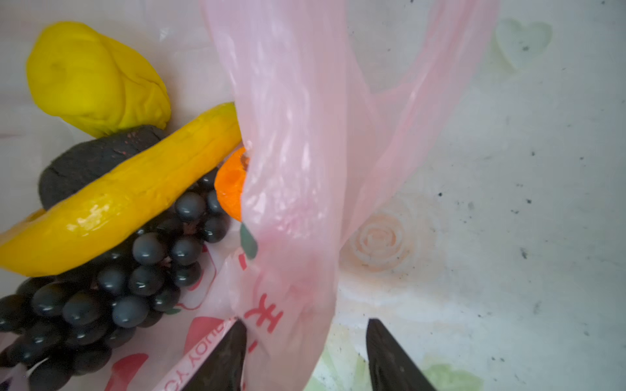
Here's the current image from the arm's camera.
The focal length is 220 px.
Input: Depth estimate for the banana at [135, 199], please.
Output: Approx. 4.8 inches
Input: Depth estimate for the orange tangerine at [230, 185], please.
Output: Approx. 5.1 inches
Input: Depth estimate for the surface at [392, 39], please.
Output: Approx. 6.4 inches
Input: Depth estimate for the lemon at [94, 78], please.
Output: Approx. 5.1 inches
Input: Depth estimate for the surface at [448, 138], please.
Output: Approx. 5.9 inches
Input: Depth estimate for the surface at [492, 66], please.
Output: Approx. 5.9 inches
